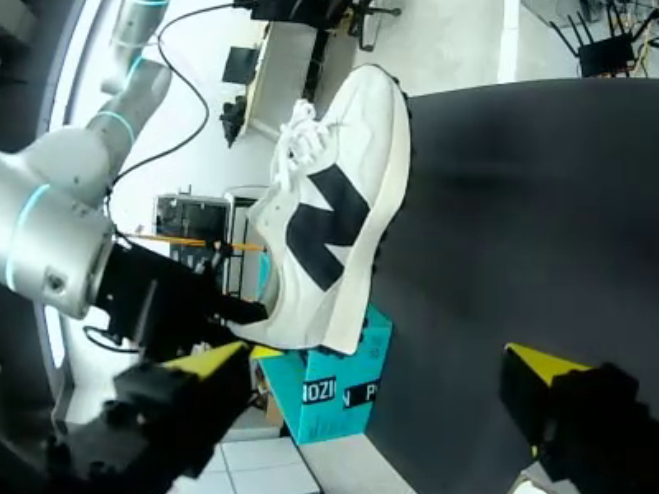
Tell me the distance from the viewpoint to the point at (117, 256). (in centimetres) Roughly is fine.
25
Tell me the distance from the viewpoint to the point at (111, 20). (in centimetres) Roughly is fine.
229
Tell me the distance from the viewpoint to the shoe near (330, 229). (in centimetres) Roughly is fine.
29
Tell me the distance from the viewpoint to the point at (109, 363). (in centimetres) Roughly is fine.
310
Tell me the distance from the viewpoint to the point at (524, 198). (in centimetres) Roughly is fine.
38
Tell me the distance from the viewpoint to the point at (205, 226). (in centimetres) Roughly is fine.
283
